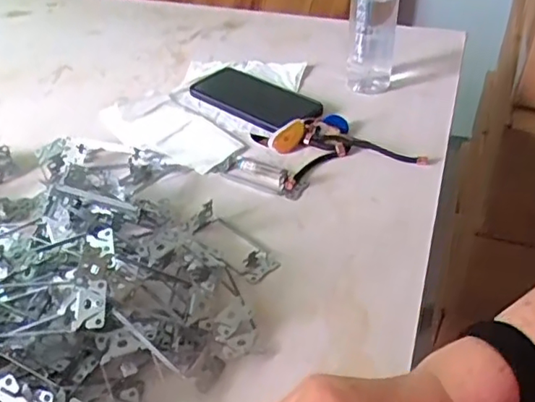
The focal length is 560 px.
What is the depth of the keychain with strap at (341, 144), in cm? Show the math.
Edge pixels: (283, 185), (428, 157)
Real size ≈ 16.4 cm
Apparent size = √((428 - 283)² + (185 - 157)²) = 148 px
Depth = focal length × real size / apparent size = 560 × 16.4 / 148 = 62.1 cm
